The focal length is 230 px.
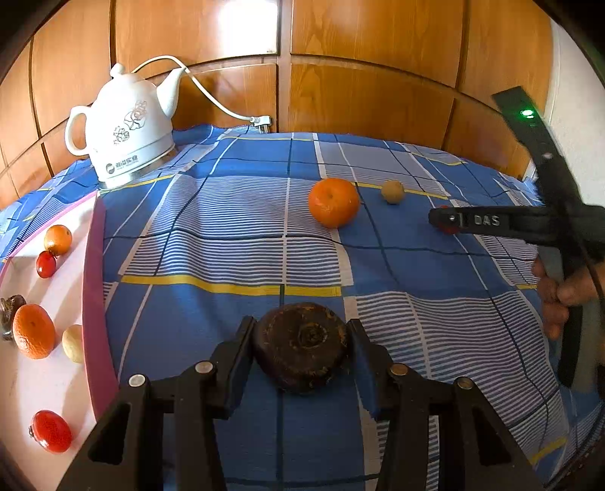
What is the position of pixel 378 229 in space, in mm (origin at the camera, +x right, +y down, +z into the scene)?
(68, -30, 195)

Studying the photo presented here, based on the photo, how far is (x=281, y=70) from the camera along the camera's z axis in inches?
12.95

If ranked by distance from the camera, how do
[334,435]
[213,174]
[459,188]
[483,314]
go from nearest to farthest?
[334,435] < [483,314] < [213,174] < [459,188]

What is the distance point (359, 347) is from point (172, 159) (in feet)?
1.191

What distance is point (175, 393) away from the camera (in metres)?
0.062

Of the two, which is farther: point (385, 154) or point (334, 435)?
point (385, 154)

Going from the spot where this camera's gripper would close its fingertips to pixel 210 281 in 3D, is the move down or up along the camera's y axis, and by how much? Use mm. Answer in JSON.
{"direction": "up", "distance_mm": 23}

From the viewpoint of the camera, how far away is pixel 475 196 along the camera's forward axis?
0.277 m

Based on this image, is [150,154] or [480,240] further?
[150,154]

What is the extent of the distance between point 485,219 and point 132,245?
265 mm

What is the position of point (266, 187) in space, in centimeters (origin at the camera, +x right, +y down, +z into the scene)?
(-3.5, -7.9, 22.9)

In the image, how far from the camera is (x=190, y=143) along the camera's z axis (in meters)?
0.351

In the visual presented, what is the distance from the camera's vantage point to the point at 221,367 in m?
0.074

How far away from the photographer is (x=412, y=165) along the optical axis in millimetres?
317

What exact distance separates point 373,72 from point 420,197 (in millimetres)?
302

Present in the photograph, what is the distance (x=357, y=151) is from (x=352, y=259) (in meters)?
0.246

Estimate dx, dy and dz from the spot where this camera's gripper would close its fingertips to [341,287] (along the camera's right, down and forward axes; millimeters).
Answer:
(26, -20, 14)

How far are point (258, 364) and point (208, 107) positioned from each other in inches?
18.85

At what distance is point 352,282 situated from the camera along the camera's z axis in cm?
14.8

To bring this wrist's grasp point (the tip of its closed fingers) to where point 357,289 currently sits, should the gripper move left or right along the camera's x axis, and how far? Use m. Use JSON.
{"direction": "right", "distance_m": 0.036}

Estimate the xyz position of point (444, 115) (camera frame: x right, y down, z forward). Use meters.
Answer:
(0.326, -0.336, 0.369)

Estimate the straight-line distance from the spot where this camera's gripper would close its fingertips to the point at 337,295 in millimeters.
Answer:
28

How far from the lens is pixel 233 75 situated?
0.323m

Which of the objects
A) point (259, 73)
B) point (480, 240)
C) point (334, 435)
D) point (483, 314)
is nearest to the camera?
point (334, 435)

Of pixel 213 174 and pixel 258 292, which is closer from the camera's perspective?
pixel 258 292

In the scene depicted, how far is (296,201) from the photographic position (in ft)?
0.703

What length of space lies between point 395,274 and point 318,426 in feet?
0.377
